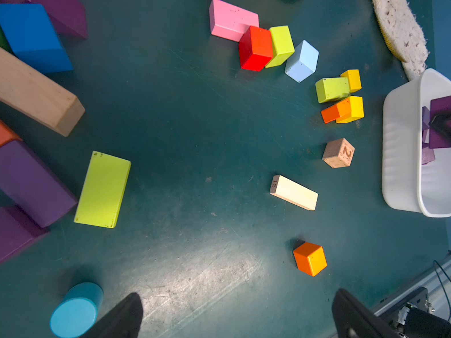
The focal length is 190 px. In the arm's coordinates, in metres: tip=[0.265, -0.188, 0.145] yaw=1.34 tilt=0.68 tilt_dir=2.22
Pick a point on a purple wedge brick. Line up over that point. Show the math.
Purple wedge brick: at (11, 166)
Spot straight below the gripper: (182, 240)
Offset right in the image ≈ -0.130 m
Offset up in the image ≈ 0.068 m
Image right, in the arm's axes = (cos(yaw), sin(yaw)) = (cos(1.34), sin(1.34)) = (0.229, 0.973)
Image up, in the arm's axes = (-sin(yaw), cos(yaw)) = (-0.973, 0.229)
Move = offset right · image right + offset up · image up = -0.130 · (0.229, 0.973) + 0.068 · (-0.973, 0.229) = (-0.096, -0.111) m
Goal = tip + move = (0.265, -0.188) + (-0.096, -0.111) = (0.169, -0.299) m
Length of the move = √((-0.096)² + (-0.111)²) = 0.147 m
Lined up to begin with (within 0.02 m)? 0.147 ≥ 0.02, so no
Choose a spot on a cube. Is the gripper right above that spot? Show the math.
Cube: at (309, 255)
Spot straight below the gripper: (182, 240)
Offset right in the image ≈ 0.160 m
Offset up in the image ≈ -0.030 m
Image right, in the arm's axes = (cos(yaw), sin(yaw)) = (cos(1.34), sin(1.34)) = (0.229, 0.973)
Image up, in the arm's axes = (-sin(yaw), cos(yaw)) = (-0.973, 0.229)
Move = offset right · image right + offset up · image up = 0.160 · (0.229, 0.973) + (-0.030) · (-0.973, 0.229) = (0.066, 0.149) m
Goal = tip + move = (0.265, -0.188) + (0.066, 0.149) = (0.331, -0.039) m
Length of the move = √(0.066² + 0.149²) = 0.163 m
Lined up (within 0.02 m)? 0.163 ≥ 0.02, so no
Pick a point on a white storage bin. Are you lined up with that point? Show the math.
White storage bin: at (418, 184)
Spot straight below the gripper: (182, 240)
Offset right in the image ≈ 0.365 m
Offset up in the image ≈ 0.061 m
Image right, in the arm's axes = (cos(yaw), sin(yaw)) = (cos(1.34), sin(1.34)) = (0.229, 0.973)
Image up, in the arm's axes = (-sin(yaw), cos(yaw)) = (-0.973, 0.229)
Move = offset right · image right + offset up · image up = 0.365 · (0.229, 0.973) + 0.061 · (-0.973, 0.229) = (0.024, 0.369) m
Goal = tip + move = (0.265, -0.188) + (0.024, 0.369) = (0.289, 0.181) m
Length of the move = √(0.024² + 0.369²) = 0.370 m
Lined up (within 0.02 m)? 0.370 ≥ 0.02, so no
